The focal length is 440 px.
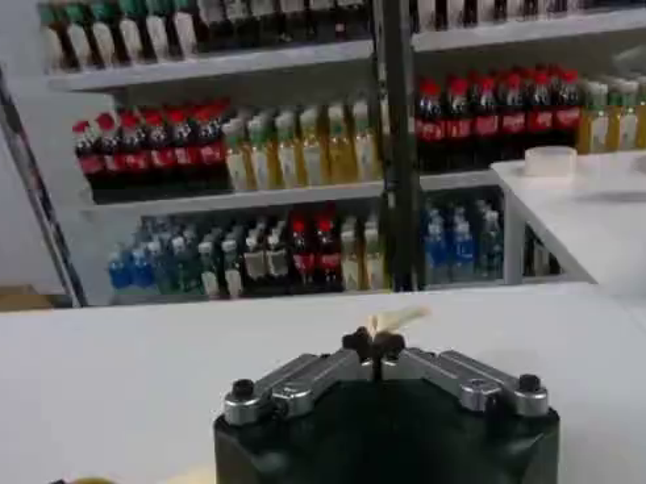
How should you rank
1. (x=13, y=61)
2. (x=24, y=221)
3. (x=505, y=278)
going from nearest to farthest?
(x=505, y=278) → (x=13, y=61) → (x=24, y=221)

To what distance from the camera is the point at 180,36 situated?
46.15 inches

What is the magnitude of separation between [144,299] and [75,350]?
3.169ft

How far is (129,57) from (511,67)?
3.589 feet

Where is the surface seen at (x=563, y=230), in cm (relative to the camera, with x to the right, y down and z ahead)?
(33.8, -1.6, 58.3)

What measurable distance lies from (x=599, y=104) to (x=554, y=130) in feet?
0.401

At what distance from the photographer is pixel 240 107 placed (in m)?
1.472

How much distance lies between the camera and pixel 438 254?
1220 mm

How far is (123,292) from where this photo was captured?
1.386 meters

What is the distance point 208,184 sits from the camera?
1292 mm

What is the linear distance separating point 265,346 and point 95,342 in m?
0.188

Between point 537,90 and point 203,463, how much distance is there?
45.42 inches

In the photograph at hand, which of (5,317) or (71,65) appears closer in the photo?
(5,317)

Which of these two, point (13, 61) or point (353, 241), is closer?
point (353, 241)

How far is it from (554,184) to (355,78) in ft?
2.782

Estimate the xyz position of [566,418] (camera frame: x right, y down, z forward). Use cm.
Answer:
(16.9, 12.2, 28.4)

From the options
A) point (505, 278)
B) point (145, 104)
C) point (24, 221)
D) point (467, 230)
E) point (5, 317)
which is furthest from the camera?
point (24, 221)

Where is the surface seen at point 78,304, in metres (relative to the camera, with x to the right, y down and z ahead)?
(-0.709, 0.183, 1.325)

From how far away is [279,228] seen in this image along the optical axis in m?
1.368

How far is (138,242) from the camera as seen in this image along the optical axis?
4.776ft

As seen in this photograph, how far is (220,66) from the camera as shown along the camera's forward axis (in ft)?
3.791

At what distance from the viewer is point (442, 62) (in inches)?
51.49

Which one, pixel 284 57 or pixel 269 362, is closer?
pixel 269 362
